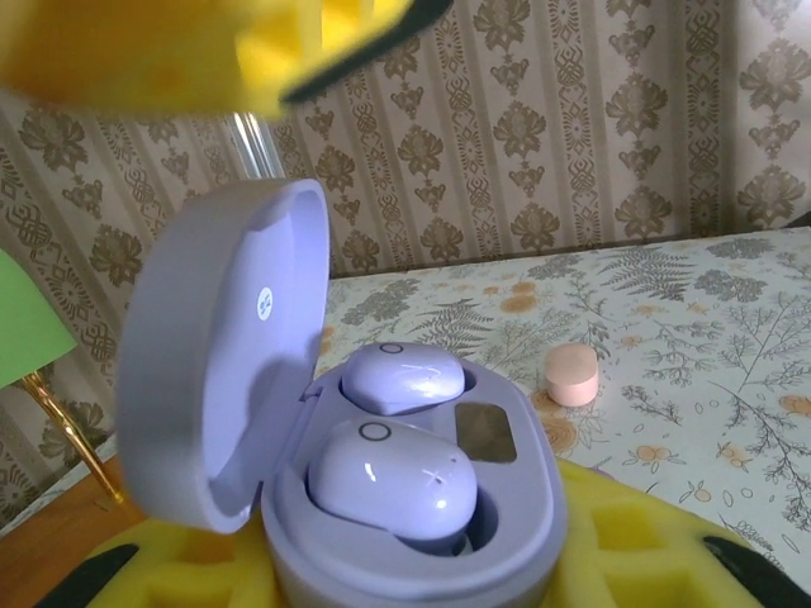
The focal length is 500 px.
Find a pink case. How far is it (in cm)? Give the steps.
Position in the image: (570, 373)
Edge pixels: (544, 374), (598, 374)
Apparent size = 598 − 544 = 54 px
Actual size ≈ 4.0 cm
Depth = focal length × actual size / apparent size = 500 × 4.0 / 54 = 37.0 cm
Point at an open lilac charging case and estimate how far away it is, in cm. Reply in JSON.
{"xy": [408, 569], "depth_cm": 5.0}
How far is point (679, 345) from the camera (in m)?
0.412
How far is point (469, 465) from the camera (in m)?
0.063
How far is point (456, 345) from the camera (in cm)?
50.5
